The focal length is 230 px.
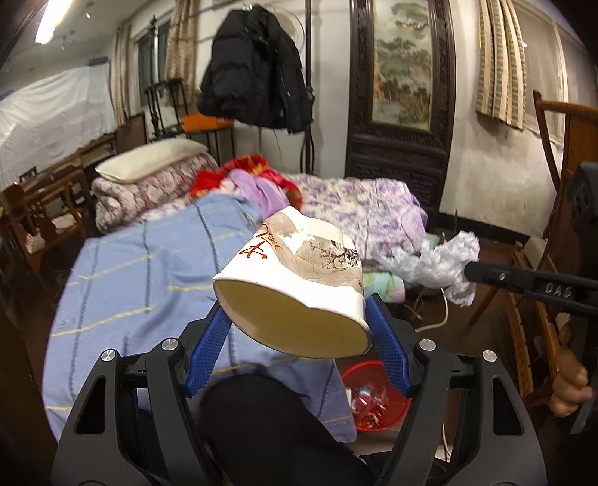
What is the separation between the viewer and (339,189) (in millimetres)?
1080

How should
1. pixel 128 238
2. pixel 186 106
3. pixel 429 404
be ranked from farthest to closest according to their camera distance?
pixel 186 106
pixel 128 238
pixel 429 404

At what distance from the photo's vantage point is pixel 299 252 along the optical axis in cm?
12.6

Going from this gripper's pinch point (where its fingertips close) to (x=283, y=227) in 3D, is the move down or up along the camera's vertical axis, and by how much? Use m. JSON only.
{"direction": "up", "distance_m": 0.041}

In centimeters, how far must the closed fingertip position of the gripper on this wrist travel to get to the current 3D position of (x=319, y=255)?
2.8

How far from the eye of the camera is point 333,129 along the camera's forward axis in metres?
1.43

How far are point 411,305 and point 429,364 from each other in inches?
39.19

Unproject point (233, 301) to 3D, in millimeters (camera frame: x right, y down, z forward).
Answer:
(-29, 28, 97)

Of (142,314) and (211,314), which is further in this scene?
(142,314)

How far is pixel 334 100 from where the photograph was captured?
4.306ft

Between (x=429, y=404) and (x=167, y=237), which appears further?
(x=167, y=237)

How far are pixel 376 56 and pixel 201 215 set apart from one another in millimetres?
1205

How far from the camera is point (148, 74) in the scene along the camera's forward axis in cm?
173.4

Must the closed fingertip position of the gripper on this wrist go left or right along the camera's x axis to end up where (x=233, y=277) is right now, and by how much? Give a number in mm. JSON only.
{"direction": "left", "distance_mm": 26}

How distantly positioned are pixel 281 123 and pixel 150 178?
77.1cm

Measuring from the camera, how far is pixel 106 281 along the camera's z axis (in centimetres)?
34.6

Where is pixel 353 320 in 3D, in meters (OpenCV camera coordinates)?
(0.023, 0.035, 0.092)

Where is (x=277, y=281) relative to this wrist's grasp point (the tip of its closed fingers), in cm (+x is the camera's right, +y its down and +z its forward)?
(-0.9, -1.8, -3.9)

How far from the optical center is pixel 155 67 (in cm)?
160.9

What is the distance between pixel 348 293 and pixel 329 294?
13 mm

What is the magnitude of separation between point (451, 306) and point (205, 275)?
105.5 centimetres

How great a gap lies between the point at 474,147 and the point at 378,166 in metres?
0.73

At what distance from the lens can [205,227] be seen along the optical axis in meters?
0.52

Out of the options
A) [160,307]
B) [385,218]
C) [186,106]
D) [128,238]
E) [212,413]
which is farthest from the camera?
[186,106]

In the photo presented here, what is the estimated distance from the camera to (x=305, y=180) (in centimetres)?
117.8

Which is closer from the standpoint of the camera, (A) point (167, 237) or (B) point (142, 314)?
(B) point (142, 314)

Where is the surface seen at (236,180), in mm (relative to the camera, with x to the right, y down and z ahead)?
(-238, -219, 829)
